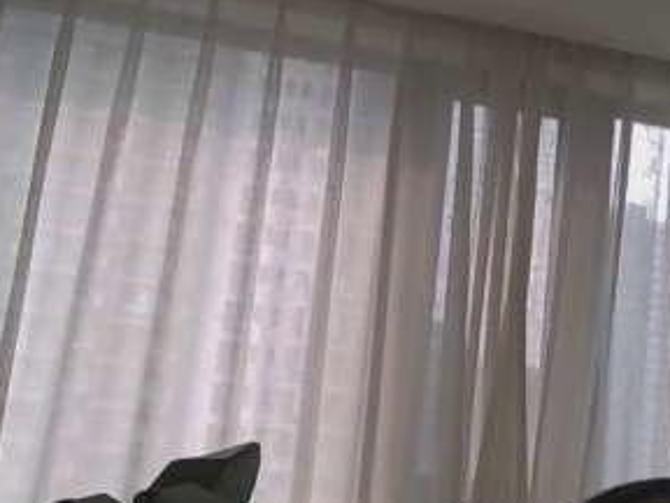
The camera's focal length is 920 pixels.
Prompt: Depth to point (545, 103), please. No need to be exact.
Response: Looks like 2.8 m.

Prompt: Depth reading at point (496, 499)? No need to be exact.
Response: I'd estimate 2.5 m.

Prompt: camera to point (278, 424) distance pls
No need to be exact.
Response: Close to 2.4 m.

Prompt: Depth to point (547, 310), please. No need to be exact.
Response: The depth is 2.6 m.

Prompt: Report the point-to-point distance between point (547, 310) and point (657, 84). No need to be exact.
Response: The distance is about 0.8 m.

Prompt: Checking: how far is point (345, 213) from my camera right now? No need to be exact.
Response: The camera is 2.6 m from point (345, 213).

